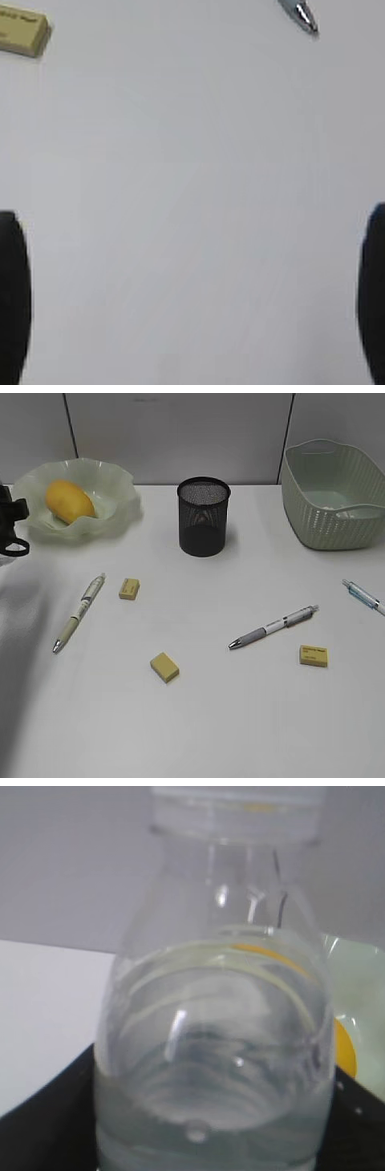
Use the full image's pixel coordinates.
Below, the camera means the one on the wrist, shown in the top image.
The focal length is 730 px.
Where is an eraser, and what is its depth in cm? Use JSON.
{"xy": [14, 30], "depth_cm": 38.2}
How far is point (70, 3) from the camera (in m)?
0.401
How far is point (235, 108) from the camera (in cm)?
37.1
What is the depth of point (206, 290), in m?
0.332
